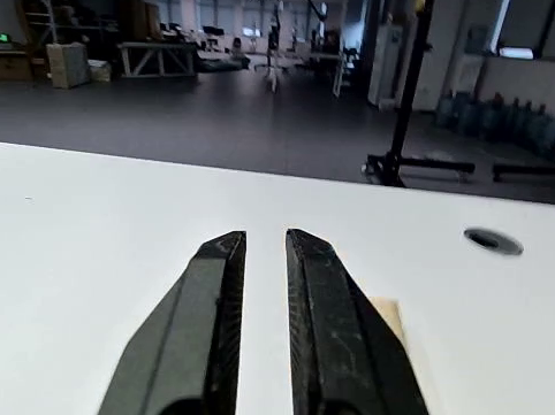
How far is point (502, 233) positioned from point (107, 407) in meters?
0.464

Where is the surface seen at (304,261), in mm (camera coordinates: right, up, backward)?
(6, -12, -75)

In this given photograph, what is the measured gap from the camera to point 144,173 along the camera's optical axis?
0.482 m

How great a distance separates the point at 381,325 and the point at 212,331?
0.031 metres

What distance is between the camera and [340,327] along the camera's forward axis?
0.062 metres

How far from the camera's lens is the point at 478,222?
0.435 meters

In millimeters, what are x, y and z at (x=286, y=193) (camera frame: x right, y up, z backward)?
(11, 18, -461)

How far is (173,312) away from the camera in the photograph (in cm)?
6.5

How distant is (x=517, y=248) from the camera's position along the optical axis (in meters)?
0.386

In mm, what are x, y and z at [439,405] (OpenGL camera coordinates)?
(97, -118, -209)

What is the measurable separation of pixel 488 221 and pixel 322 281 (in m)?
0.449

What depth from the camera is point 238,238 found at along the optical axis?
9.0cm

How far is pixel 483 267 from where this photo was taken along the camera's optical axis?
1.141 feet

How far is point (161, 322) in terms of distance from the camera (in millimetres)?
63

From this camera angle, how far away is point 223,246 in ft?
0.275
